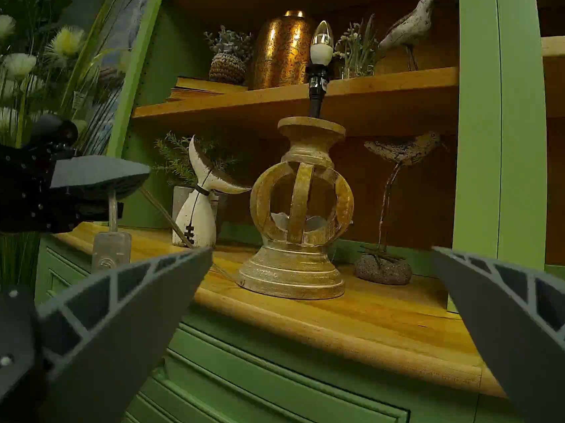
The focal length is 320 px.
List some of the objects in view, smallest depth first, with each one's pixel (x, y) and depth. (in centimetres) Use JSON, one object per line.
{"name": "wooden lamp base", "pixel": [292, 261], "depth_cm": 38.1}
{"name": "bird figurine", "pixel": [375, 264], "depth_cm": 52.3}
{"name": "air plant", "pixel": [357, 49], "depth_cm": 63.4}
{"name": "white whale tail figurine", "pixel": [196, 218], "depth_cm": 65.0}
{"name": "copper vase", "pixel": [281, 46], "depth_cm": 72.0}
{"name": "air plant", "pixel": [174, 150], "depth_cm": 78.5}
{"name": "book", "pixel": [182, 83], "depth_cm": 81.7}
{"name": "pineapple shaped planter", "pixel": [232, 50], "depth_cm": 84.7}
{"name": "white artificial flower", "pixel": [68, 42], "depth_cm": 84.9}
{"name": "white artificial flower", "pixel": [17, 66], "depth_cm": 87.0}
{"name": "white artificial flower", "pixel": [31, 84], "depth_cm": 97.1}

